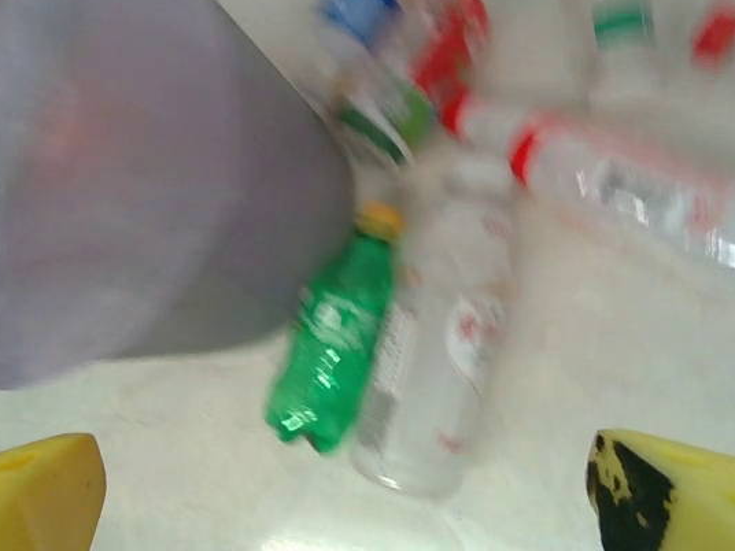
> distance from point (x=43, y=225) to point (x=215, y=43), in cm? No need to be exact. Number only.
10
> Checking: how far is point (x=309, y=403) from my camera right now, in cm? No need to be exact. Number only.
33
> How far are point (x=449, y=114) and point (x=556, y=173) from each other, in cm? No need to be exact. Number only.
9
